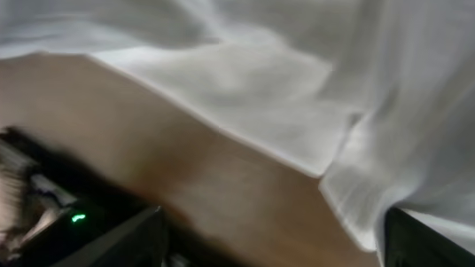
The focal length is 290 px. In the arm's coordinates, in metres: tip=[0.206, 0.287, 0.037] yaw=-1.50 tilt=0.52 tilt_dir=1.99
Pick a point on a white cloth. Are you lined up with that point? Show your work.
White cloth: pixel (426, 31)
Spot straight below the gripper: (324, 140)
Gap right in the picture: about 0.027 m
Gap up in the picture: about 0.054 m
Picture right, in the arm's axes = (cos(yaw), sin(yaw)) = (cos(-1.50), sin(-1.50)) = (0.071, -0.997)
Picture up, in the arm's axes = (-sin(yaw), cos(yaw)) = (0.997, 0.071)
Move = gap right * picture right + gap up * picture up = 0.027 * (0.071, -0.997) + 0.054 * (0.997, 0.071) = (0.056, -0.023) m
Target = tip + move = (0.206, 0.287) + (0.056, -0.023) = (0.262, 0.264) m
Distance to move = sqrt(0.056^2 + (-0.023)^2) = 0.061 m
Lined up (within 0.02 m)? 0.061 >= 0.02, so no
